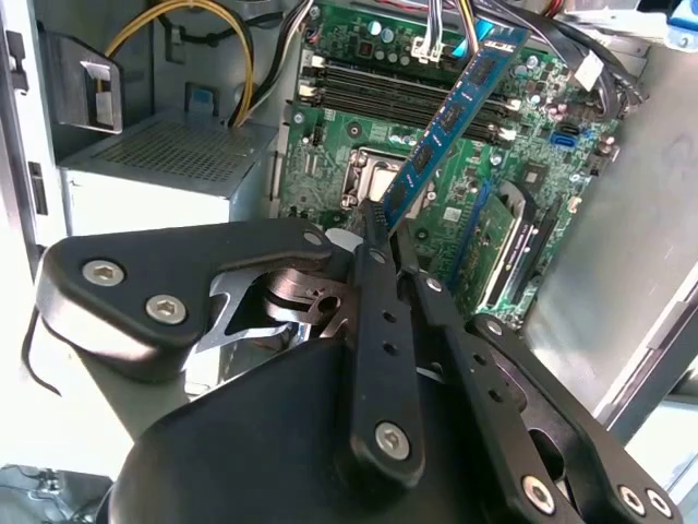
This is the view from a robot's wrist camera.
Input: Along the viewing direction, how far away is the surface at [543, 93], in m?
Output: 0.313 meters
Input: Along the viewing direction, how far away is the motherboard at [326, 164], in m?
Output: 0.346 meters
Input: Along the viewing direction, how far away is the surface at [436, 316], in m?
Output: 0.113 meters
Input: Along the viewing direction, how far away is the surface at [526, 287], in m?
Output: 0.395 meters
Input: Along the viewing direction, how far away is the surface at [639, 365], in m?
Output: 0.243 meters
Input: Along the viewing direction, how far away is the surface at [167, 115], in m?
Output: 0.318 meters
